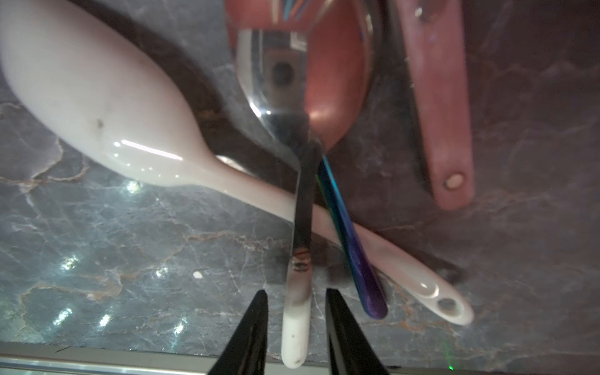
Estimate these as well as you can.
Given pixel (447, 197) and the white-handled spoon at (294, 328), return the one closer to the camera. pixel (447, 197)
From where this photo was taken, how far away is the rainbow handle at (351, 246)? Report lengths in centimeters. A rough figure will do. 8
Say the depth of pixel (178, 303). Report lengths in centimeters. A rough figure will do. 12
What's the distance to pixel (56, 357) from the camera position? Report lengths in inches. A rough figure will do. 6
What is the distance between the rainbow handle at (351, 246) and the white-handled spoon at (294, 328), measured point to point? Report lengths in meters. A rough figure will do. 0.05
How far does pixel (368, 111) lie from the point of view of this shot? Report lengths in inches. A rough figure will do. 3
